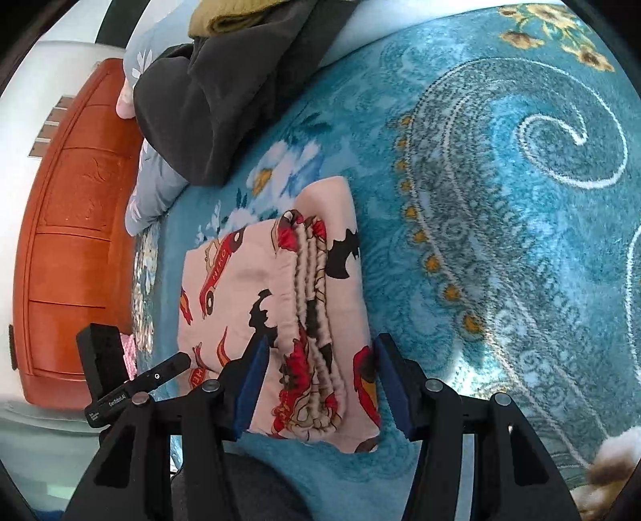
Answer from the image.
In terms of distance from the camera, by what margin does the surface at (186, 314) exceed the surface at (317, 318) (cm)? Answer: Roughly 12cm.
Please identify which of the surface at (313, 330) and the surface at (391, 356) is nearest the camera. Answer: The surface at (391, 356).
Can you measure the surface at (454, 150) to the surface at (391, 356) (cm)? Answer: Roughly 10cm.
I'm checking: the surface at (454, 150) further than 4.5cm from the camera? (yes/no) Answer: Yes.
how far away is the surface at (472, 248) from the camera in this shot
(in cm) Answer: Roughly 9cm.
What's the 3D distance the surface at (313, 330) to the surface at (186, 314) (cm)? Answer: Roughly 19cm.
